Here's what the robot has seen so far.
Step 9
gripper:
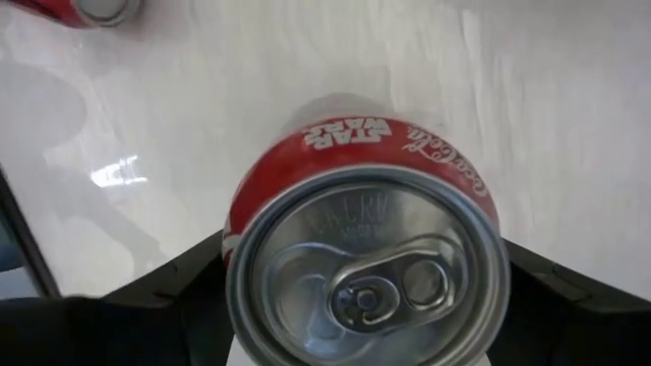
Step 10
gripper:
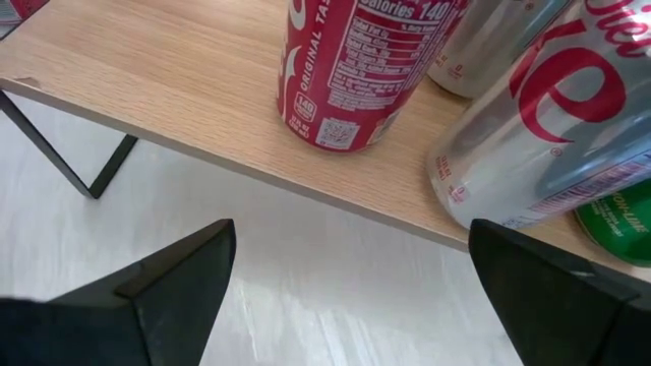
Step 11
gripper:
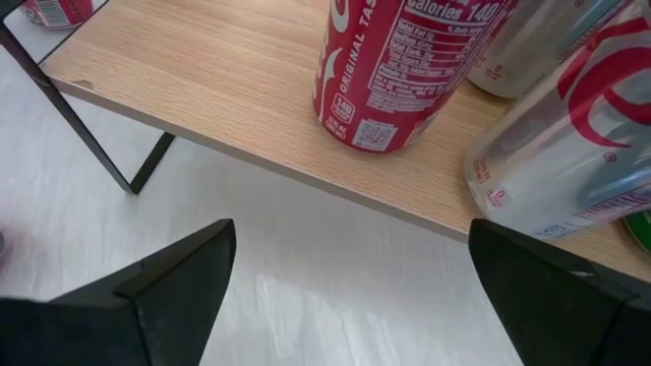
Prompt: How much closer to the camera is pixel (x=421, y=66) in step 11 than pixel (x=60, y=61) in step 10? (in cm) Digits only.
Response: 4.2

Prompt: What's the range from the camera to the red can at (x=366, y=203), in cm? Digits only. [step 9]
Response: 7.0

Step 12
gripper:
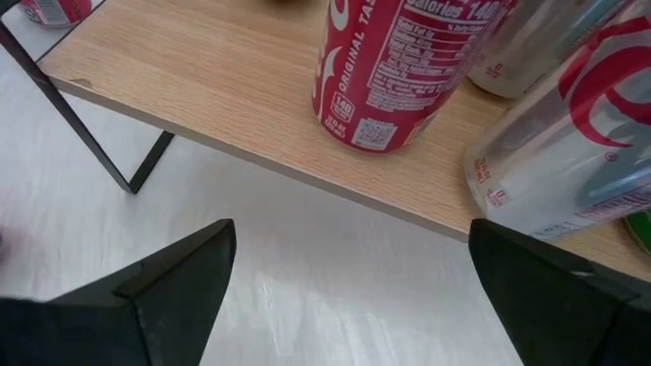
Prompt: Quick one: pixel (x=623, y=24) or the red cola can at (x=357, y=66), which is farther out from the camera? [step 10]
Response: red cola can at (x=357, y=66)

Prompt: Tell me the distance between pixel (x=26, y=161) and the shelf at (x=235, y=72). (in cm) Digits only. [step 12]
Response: 24.2

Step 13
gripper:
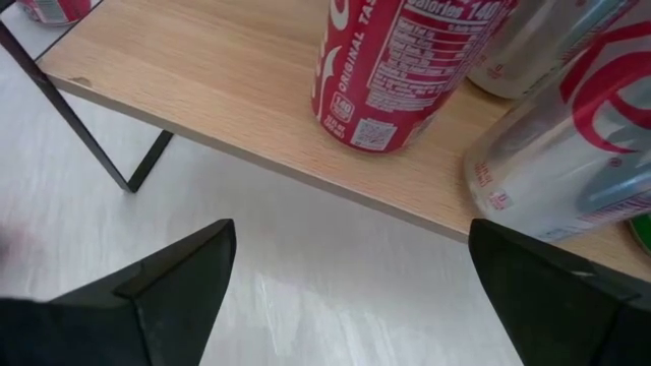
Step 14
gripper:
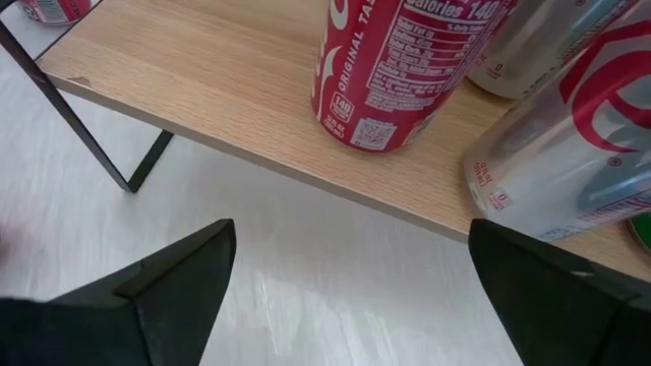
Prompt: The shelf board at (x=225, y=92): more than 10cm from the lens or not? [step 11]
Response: yep

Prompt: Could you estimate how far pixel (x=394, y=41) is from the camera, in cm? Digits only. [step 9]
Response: 19.7

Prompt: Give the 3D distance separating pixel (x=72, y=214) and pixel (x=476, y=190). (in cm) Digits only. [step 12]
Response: 31.3

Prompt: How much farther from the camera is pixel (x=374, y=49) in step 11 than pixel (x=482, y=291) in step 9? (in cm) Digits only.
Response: 4.8

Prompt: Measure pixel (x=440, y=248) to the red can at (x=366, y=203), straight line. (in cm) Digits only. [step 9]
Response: 1.9

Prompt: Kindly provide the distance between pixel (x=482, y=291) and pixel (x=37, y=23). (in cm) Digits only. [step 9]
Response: 30.4

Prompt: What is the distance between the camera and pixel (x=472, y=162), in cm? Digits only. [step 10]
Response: 14.8

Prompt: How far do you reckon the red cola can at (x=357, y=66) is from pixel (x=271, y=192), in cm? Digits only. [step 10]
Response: 21.4

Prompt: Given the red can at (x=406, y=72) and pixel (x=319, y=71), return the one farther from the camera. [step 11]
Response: pixel (x=319, y=71)

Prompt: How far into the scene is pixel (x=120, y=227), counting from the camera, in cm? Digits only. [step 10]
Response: 27.4

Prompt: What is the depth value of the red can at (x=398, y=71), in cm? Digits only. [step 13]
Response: 12.3

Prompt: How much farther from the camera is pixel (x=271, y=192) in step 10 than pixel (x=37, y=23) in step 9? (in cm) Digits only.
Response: 10.0

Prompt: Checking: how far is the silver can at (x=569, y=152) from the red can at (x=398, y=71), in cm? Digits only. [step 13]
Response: 7.0

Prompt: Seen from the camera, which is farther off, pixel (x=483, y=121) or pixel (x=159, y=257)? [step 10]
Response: pixel (x=483, y=121)

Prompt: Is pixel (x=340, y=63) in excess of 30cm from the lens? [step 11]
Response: nope

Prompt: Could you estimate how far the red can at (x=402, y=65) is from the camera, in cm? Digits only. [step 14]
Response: 12.1

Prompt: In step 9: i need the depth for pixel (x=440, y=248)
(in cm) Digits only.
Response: 7.2

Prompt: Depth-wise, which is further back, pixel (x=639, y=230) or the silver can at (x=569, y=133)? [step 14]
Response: pixel (x=639, y=230)

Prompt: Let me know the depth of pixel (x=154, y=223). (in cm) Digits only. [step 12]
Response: 28.5

